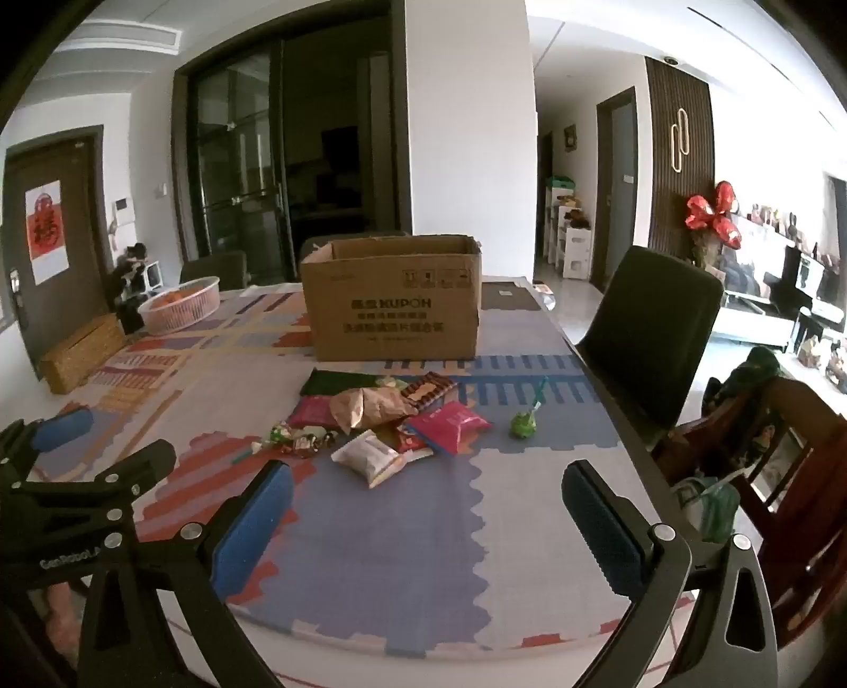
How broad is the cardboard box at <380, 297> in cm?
Approx. 22.9 cm
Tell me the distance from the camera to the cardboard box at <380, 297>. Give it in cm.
Approx. 40.3 cm
